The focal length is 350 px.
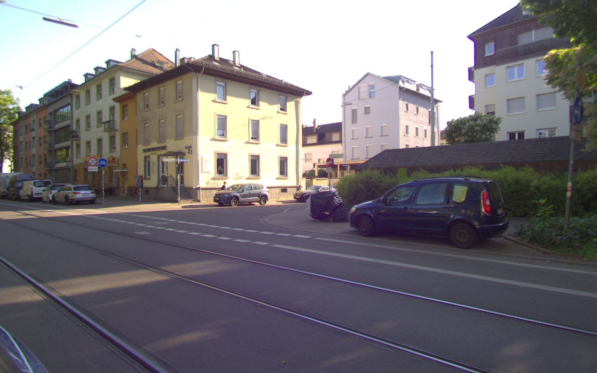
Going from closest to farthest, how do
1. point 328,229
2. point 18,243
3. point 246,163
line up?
point 18,243 → point 328,229 → point 246,163

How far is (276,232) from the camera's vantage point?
11.0m

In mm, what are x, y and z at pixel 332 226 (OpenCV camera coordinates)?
(1164, 1324, 11890)

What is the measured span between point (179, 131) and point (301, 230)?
19.2m

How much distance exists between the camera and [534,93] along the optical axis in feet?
94.8

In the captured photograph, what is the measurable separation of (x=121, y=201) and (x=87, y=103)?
20.4 metres

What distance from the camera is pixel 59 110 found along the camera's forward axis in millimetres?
48881

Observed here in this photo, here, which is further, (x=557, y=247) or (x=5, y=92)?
(x=5, y=92)

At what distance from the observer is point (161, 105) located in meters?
28.8

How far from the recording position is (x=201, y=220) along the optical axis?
1466 cm

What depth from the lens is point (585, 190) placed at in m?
10.8

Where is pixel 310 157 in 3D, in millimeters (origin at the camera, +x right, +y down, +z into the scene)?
(1918, -4622, 57198)

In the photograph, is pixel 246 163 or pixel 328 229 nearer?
pixel 328 229

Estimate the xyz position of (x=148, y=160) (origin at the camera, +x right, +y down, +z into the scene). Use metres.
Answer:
(-13.30, -2.23, 30.37)

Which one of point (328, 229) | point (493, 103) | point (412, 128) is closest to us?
point (328, 229)

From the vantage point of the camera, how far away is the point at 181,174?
27085mm

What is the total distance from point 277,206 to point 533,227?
16.6 m

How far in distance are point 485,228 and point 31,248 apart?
34.0 feet

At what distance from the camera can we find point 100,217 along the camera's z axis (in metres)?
15.8

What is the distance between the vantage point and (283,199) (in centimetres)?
3178

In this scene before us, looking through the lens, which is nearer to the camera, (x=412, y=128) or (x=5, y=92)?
(x=412, y=128)

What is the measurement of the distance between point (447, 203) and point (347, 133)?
44345mm

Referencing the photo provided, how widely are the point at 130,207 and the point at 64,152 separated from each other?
33399 millimetres
